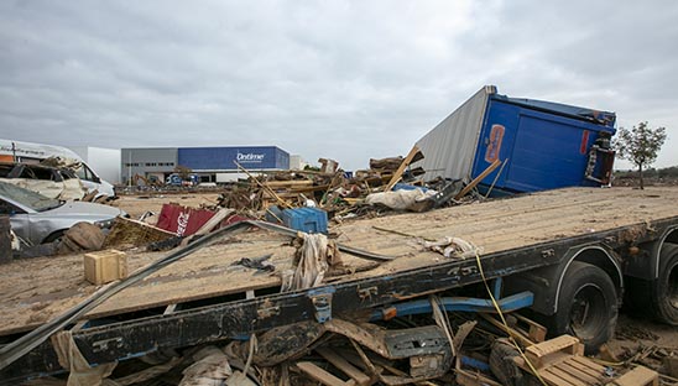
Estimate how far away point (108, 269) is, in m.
2.162
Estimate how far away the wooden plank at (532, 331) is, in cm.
289.0
